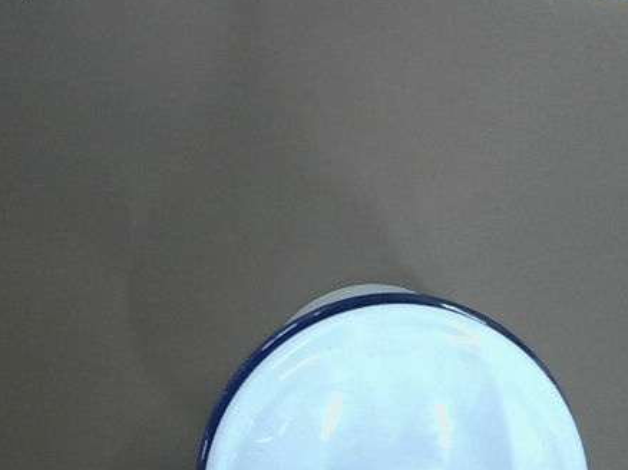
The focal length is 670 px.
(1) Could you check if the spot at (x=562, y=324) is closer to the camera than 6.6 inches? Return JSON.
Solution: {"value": false}
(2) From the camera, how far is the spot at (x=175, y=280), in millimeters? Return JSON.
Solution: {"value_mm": 290}
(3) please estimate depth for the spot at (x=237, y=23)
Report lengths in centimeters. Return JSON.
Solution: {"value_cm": 28.6}
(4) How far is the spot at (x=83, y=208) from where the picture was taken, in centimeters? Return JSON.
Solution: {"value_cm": 29.0}
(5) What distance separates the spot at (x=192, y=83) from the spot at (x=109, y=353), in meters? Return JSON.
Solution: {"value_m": 0.120}
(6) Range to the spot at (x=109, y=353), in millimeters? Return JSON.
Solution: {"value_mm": 291}
